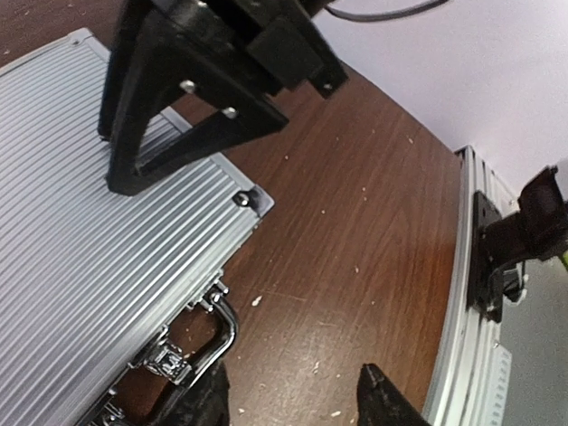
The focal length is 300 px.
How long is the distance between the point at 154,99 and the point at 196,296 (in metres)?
0.11

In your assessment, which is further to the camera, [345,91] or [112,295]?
[345,91]

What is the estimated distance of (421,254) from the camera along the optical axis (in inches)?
11.62

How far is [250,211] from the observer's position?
0.526ft

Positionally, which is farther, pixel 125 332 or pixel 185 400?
pixel 125 332

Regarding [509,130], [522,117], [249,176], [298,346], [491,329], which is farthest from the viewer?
[509,130]

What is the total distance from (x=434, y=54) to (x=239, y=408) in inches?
18.93

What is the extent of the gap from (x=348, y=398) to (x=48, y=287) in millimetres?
207

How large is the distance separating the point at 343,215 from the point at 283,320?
113mm

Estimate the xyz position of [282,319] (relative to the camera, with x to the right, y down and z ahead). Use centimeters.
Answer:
(-0.1, 7.5, 20.6)

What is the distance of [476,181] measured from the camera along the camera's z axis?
425 mm

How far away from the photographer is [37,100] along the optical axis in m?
0.13

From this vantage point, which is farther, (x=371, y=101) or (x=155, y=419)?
(x=371, y=101)

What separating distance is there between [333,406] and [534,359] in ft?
1.22

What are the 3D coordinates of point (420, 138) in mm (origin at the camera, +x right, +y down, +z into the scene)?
(197, -109, 403)

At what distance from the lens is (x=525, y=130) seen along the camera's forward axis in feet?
1.28

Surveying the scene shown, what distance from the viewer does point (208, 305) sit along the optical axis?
16.1 cm

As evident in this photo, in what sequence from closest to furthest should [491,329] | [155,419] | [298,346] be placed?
[155,419] < [298,346] < [491,329]

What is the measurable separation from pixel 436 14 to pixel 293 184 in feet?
1.10

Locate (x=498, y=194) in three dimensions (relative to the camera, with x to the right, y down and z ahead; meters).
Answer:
(0.382, -0.037, 0.450)

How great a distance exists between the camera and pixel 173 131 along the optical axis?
16.1 cm

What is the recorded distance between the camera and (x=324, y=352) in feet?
0.68

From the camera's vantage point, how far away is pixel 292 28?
0.08m
